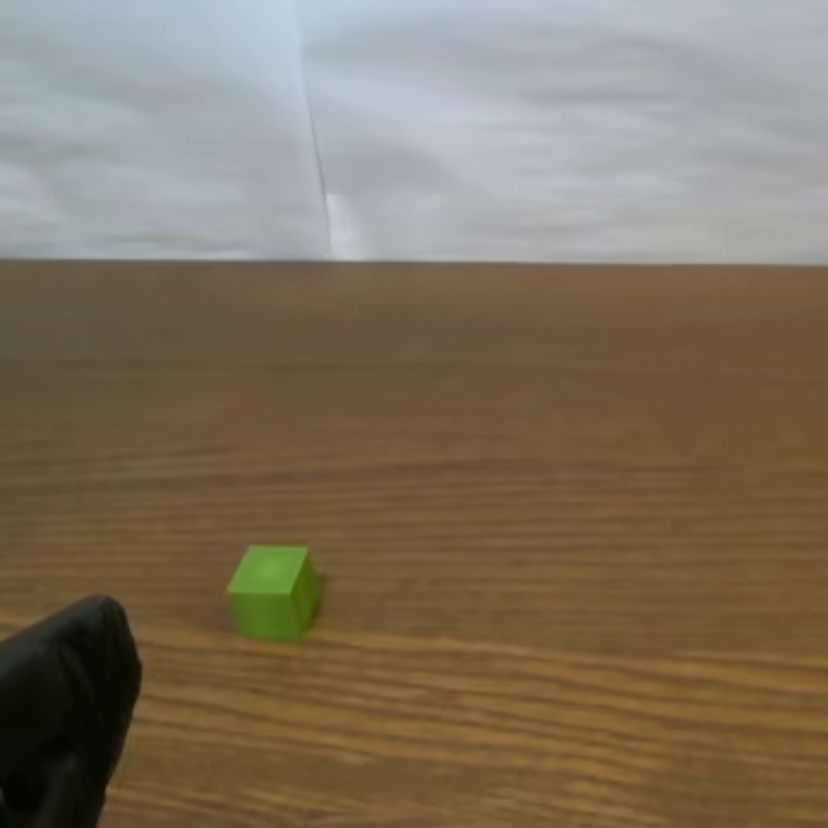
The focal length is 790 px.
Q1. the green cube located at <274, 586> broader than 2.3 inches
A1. No.

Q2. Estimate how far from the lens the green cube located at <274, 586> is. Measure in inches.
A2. Around 12.2 inches.

